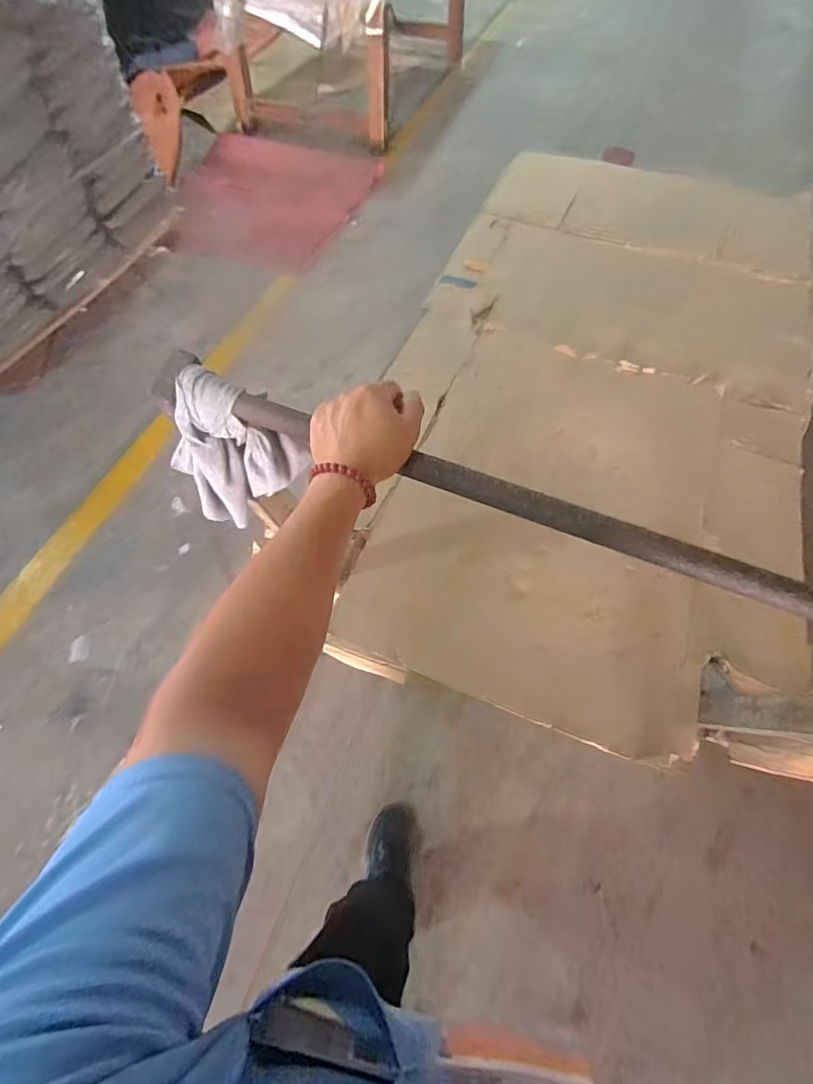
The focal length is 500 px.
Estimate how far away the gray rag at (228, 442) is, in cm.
59.7
